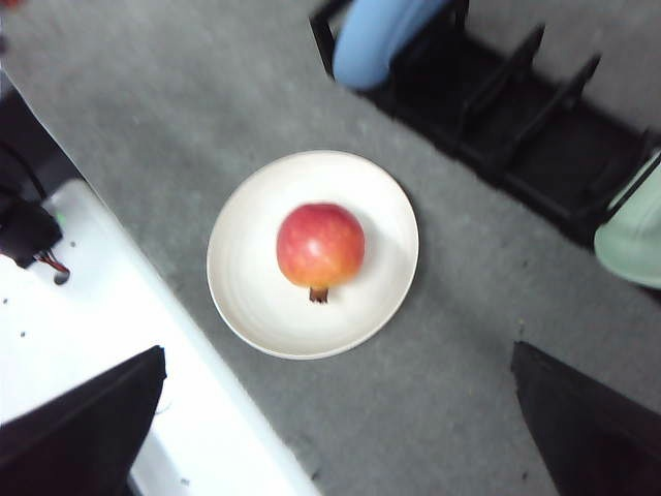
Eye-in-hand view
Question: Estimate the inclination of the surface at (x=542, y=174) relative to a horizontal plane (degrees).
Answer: About 2°

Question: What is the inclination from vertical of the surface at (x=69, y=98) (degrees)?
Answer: About 90°

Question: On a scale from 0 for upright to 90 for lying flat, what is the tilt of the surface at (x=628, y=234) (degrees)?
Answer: About 71°

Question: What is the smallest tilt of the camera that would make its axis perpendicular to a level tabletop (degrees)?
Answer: About 24°

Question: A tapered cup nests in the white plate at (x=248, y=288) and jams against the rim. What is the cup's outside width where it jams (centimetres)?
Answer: About 19.3 cm

